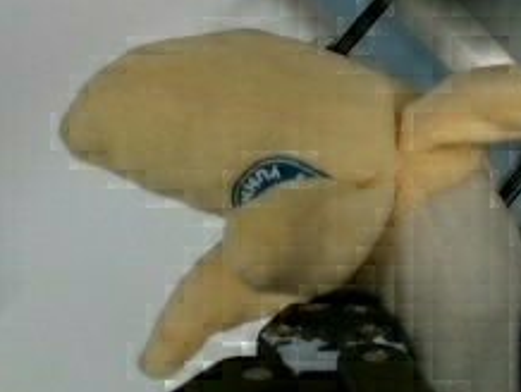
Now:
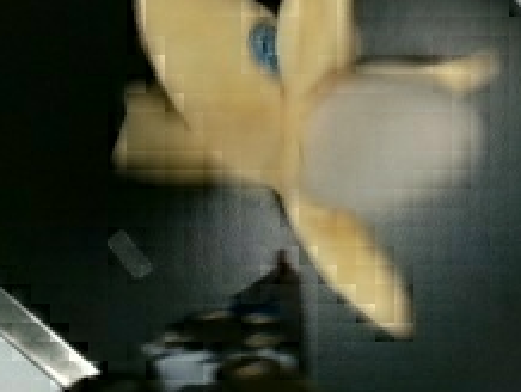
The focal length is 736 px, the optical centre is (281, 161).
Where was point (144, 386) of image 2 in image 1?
on the gripper
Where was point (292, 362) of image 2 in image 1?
on the gripper
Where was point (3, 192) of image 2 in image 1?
out of view
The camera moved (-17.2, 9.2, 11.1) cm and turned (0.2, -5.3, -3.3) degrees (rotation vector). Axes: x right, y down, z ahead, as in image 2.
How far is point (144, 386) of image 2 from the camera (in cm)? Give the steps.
In image 1: it moves with the camera, so can't triangulate
Depth by eye ≈ 10.2 cm
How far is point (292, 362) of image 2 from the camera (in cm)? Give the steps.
In image 1: it moves with the camera, so can't triangulate
Depth by eye ≈ 11.4 cm
